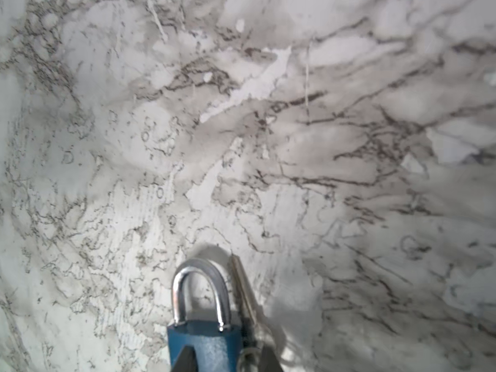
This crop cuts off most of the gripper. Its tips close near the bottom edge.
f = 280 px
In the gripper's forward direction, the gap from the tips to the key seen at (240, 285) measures 3 centimetres.
